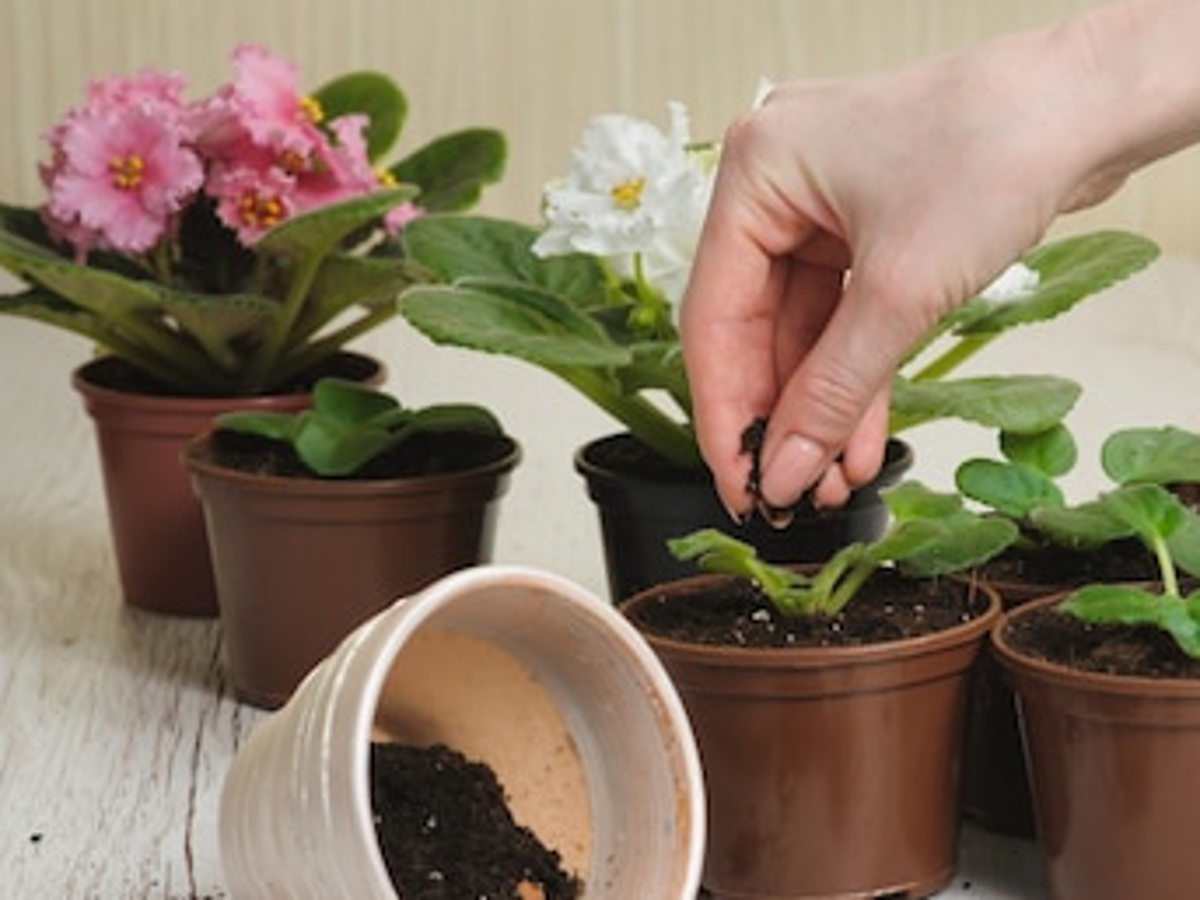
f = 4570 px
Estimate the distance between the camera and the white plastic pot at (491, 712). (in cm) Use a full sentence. In camera coordinates, the white plastic pot at (491, 712) has a depth of 104.4 cm.
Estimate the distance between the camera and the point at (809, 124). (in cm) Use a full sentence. In camera coordinates, the point at (809, 124) has a depth of 101.9 cm.
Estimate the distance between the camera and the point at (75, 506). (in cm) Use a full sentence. In camera coordinates, the point at (75, 506) has a depth of 145.7 cm.
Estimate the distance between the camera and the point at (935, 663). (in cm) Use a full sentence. In camera coordinates, the point at (935, 663) has a depth of 104.2 cm.
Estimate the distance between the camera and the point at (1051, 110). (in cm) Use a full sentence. In camera coordinates, the point at (1051, 110) has a depth of 99.7 cm.
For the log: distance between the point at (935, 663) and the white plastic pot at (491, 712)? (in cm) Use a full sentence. A straight line from the point at (935, 663) to the white plastic pot at (491, 712) would be 10.2 cm long.
